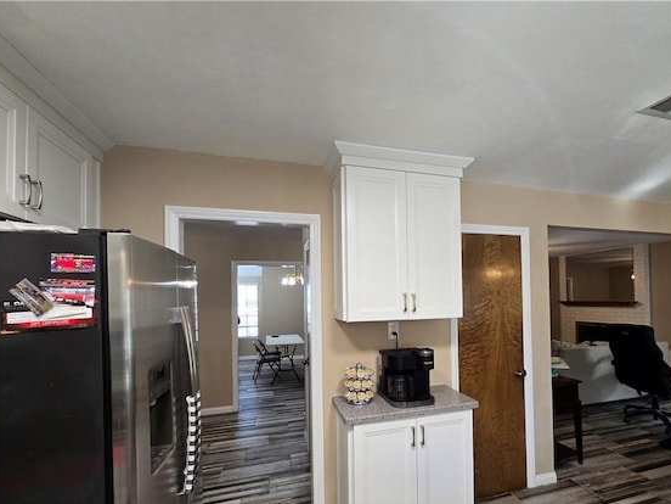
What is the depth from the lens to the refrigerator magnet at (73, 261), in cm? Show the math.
Edge pixels: (50, 263), (95, 263)
Real size across the view ≈ 14.2 cm
Apparent size = 95 - 50 = 45 px
Focal length ≈ 320 px
Depth = focal length · real size / apparent size = 320 · 14.2 / 45 = 101.0 cm
